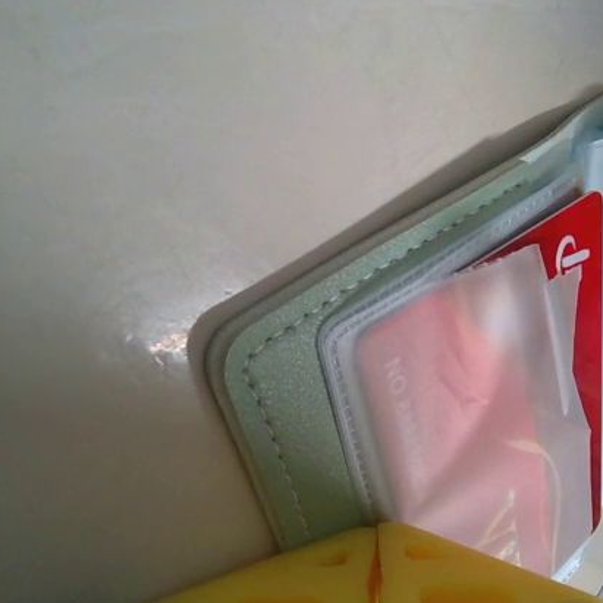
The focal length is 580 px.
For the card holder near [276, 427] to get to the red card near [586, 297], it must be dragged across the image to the right.
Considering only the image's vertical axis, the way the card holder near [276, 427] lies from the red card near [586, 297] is down.
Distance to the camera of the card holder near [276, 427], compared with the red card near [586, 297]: closer.
